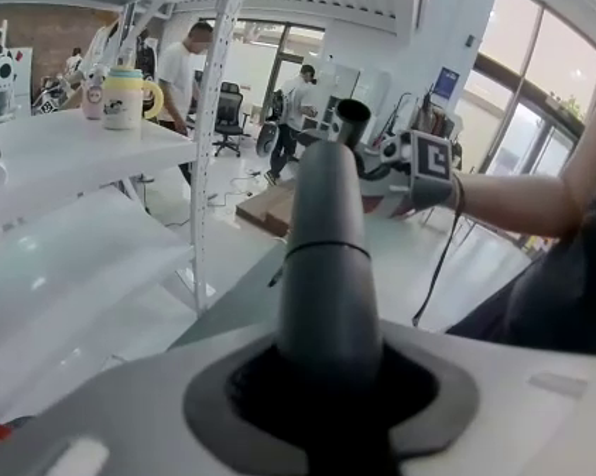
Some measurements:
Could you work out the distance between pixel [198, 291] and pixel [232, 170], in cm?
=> 239.4 centimetres
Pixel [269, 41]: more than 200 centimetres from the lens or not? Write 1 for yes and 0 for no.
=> 1
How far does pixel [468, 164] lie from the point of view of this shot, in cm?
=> 287.3 centimetres
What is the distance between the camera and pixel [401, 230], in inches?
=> 88.3 inches
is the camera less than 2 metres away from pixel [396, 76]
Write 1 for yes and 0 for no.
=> 0
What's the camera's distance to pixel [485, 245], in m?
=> 2.690 metres
